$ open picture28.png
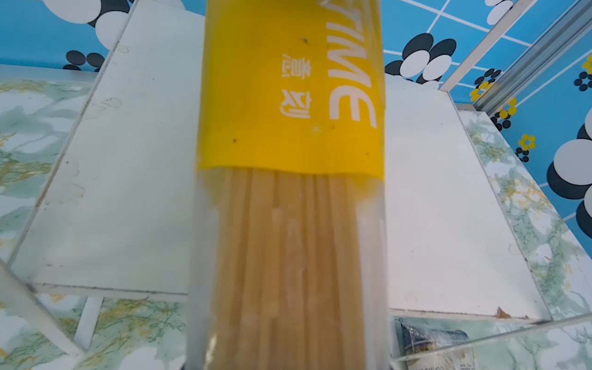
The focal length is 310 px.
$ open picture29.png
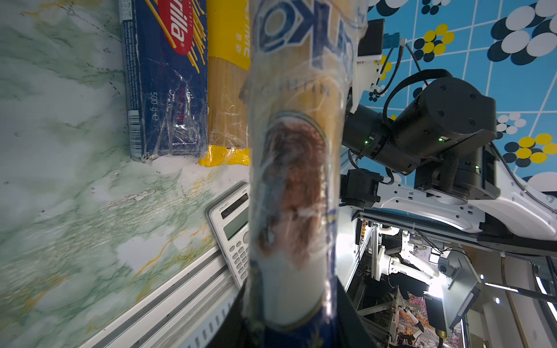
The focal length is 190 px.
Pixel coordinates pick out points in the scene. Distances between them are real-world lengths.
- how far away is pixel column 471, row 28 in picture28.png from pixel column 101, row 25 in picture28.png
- About 0.57 m.
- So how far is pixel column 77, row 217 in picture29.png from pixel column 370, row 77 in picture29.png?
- I'd say 0.32 m.
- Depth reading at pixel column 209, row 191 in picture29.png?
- It's 0.27 m away.
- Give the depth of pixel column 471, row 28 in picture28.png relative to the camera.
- About 0.53 m.
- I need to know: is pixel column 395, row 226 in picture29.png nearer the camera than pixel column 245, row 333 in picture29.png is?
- no
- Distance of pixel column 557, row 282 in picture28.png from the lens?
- 0.48 m.
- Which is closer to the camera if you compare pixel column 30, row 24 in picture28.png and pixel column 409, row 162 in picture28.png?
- Pixel column 409, row 162 in picture28.png is closer to the camera.
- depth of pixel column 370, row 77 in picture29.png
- Its depth is about 0.23 m.
